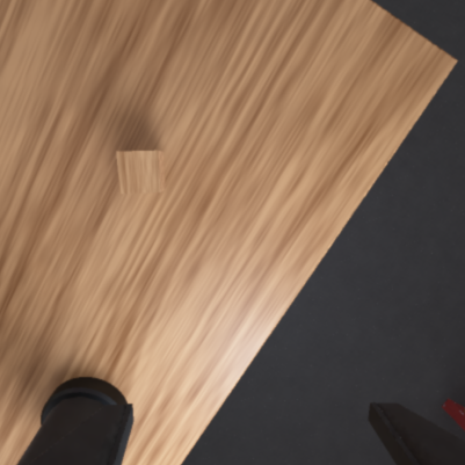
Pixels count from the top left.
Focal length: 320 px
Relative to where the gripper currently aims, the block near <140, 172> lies 64 millimetres left and 52 millimetres up.
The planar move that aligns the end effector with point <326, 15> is 88 millimetres right and 178 millimetres up.
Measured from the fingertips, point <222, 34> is 284 millimetres away.
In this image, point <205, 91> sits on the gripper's left.
